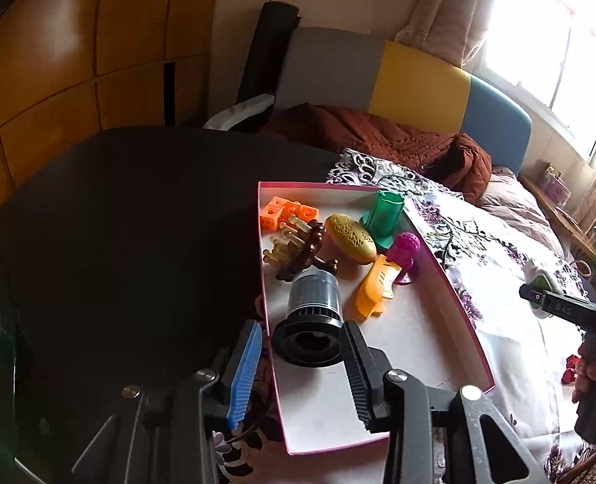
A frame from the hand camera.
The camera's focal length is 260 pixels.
Ranking the pink-rimmed tray at pixel x=451, y=297 and the surface at x=337, y=128 by distance from the camera, which comes out farther? Format: JSON
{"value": "surface at x=337, y=128"}
Depth estimate for the orange toy at pixel x=374, y=291, please. I need it in cm. Roughly is fine. Format: JSON
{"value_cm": 22}
Is a brown blanket visible? Format: JSON
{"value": true}
Locate a black cylinder and estimate the distance from the camera (cm). Format: JSON
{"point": [312, 301], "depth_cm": 18}
